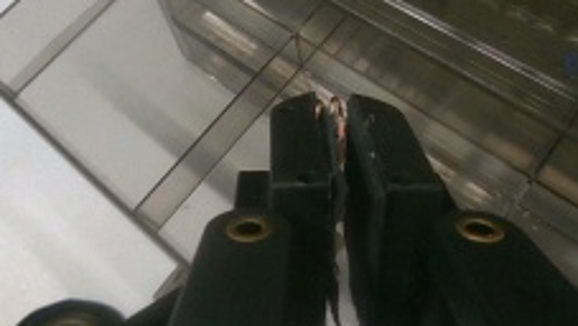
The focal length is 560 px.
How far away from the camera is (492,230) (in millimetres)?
74

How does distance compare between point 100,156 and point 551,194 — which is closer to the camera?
point 551,194

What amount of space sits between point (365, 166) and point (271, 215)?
1.8cm

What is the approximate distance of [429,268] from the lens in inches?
3.17

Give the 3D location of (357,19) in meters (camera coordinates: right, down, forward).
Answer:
(0.018, -0.037, 0.140)

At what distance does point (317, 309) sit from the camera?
0.282 feet

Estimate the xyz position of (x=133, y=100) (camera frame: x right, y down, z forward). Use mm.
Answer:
(-73, -30, 259)

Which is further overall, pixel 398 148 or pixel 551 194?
pixel 551 194

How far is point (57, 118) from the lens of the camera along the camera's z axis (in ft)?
0.85

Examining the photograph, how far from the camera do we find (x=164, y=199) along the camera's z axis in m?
0.14

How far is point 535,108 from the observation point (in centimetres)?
12.7

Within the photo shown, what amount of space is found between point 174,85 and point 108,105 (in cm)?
3.3

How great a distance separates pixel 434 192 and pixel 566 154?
0.578 feet

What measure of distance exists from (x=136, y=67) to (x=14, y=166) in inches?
2.84

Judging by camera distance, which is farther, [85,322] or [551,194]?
[551,194]

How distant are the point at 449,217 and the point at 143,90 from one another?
0.21 meters

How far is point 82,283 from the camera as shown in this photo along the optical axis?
0.23 metres

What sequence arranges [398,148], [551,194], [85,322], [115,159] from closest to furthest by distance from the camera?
[85,322] < [398,148] < [551,194] < [115,159]

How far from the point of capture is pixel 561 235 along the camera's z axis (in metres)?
0.21

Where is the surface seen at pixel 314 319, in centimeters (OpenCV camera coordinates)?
(0.4, 2.3, 8.6)

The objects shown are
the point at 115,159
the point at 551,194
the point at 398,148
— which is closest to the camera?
the point at 398,148

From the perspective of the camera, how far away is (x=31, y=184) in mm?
247
